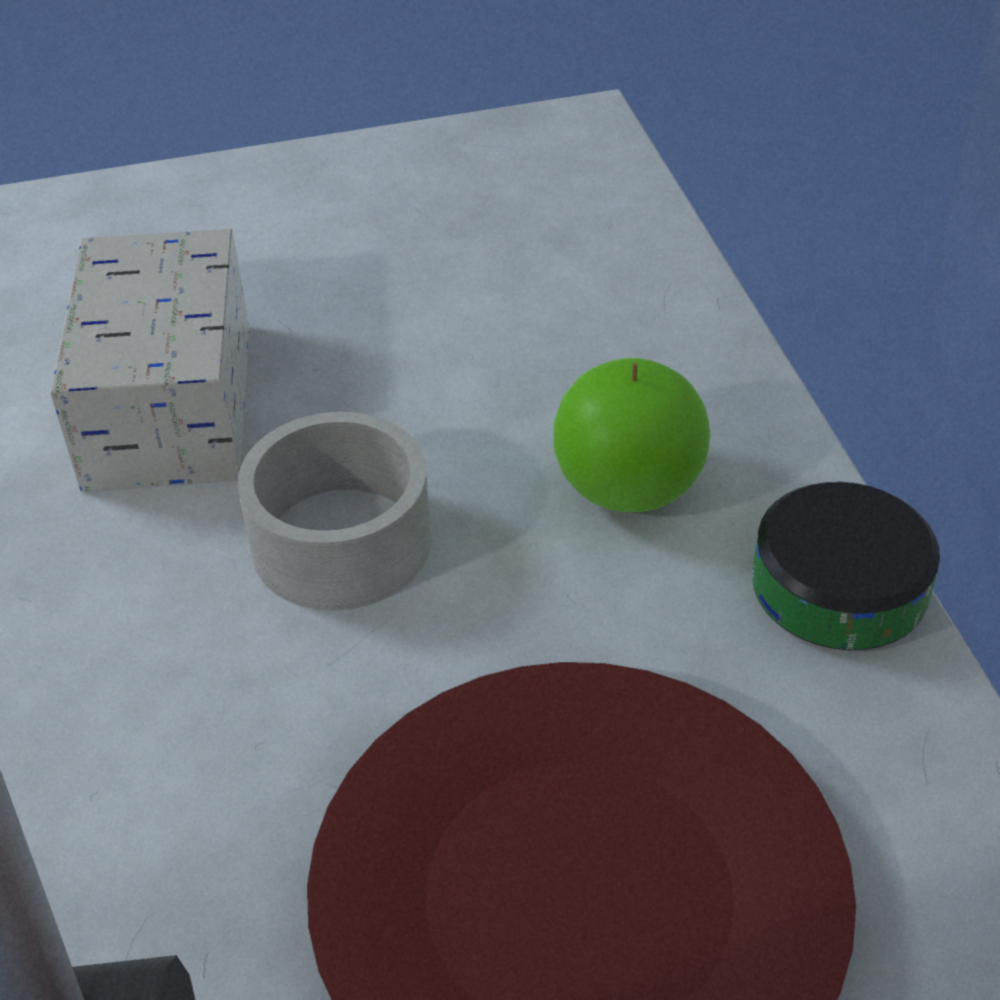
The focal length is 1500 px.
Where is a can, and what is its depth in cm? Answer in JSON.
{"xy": [845, 565], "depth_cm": 69.7}
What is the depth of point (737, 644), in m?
0.710
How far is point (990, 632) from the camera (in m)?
1.325
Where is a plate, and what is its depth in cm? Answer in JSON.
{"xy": [579, 850], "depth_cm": 62.8}
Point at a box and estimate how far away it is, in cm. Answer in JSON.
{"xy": [154, 361], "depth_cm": 75.8}
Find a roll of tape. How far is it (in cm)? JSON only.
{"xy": [329, 467], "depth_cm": 77.7}
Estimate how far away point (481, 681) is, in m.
0.676
